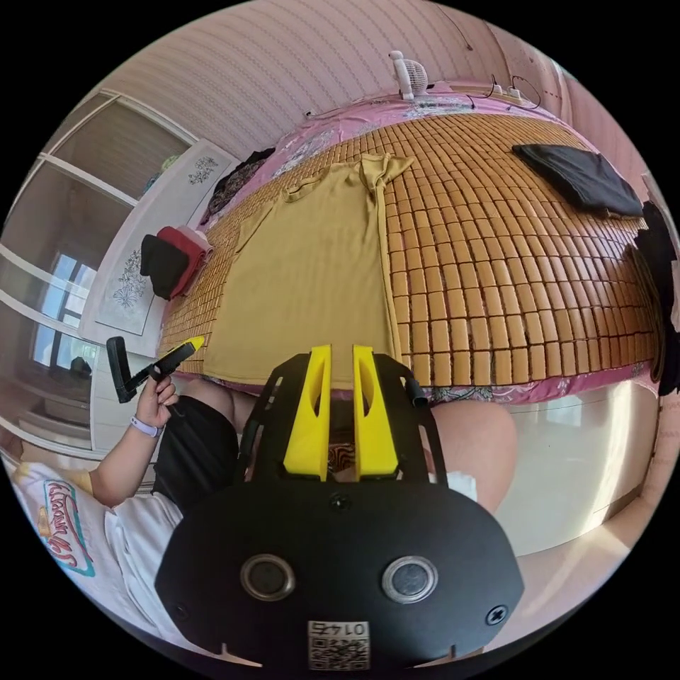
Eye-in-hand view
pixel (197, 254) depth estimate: 56.1 cm
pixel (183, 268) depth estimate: 55.9 cm
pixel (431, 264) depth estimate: 22.0 cm
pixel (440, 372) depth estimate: 19.1 cm
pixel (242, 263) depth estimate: 44.7 cm
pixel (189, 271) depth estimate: 57.1 cm
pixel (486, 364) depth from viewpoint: 17.0 cm
